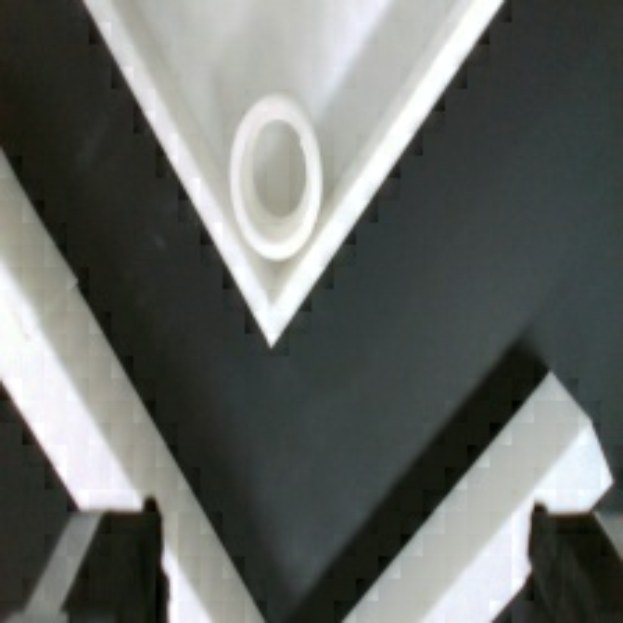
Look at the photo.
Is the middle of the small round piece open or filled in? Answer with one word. Open
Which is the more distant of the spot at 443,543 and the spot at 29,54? the spot at 443,543
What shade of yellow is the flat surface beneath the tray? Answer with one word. Black
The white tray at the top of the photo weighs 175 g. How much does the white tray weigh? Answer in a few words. 175 g
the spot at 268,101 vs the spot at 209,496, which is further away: the spot at 209,496
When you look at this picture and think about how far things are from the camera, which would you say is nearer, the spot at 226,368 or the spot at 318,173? the spot at 318,173
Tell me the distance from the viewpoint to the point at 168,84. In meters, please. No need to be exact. 0.16 m
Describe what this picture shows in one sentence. A small round white piece sits in the corner of a white tray, with long white bars lower down and dark gripper fingers at the bottom edges.
